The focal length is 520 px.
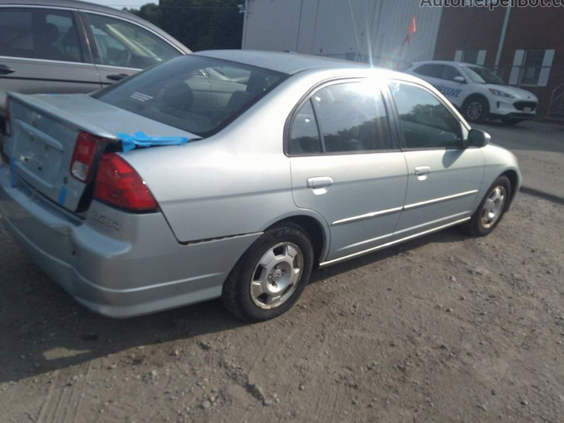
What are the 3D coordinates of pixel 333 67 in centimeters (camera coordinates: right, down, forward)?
(36, -102, 364)

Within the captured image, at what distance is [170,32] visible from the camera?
6742 centimetres

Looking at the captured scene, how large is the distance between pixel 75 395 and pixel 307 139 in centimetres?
194

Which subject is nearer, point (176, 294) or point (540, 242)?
point (176, 294)

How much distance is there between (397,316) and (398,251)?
122cm

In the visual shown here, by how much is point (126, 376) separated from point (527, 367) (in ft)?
7.83

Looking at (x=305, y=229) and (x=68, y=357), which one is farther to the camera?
(x=305, y=229)

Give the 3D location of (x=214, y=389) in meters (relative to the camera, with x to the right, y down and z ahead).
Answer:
(-0.35, 0.93, 2.68)

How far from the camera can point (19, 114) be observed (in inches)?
126

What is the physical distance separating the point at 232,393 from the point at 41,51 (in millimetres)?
3830

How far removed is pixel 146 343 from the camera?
301cm

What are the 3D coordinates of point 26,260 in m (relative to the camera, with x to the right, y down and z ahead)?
(-1.86, 0.36, 3.75)

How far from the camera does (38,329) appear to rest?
3.01 m

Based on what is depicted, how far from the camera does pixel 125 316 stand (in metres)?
2.66

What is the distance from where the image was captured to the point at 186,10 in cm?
6801

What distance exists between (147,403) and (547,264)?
12.7 feet

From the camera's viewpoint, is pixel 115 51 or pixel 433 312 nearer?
pixel 433 312

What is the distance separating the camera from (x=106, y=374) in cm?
272

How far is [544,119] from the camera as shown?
19.3 m

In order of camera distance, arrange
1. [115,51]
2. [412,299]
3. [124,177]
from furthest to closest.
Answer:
[115,51] → [412,299] → [124,177]

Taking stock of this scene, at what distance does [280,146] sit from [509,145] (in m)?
10.2

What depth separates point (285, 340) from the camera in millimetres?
3173

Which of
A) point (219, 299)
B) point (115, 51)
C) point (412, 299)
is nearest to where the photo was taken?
point (219, 299)
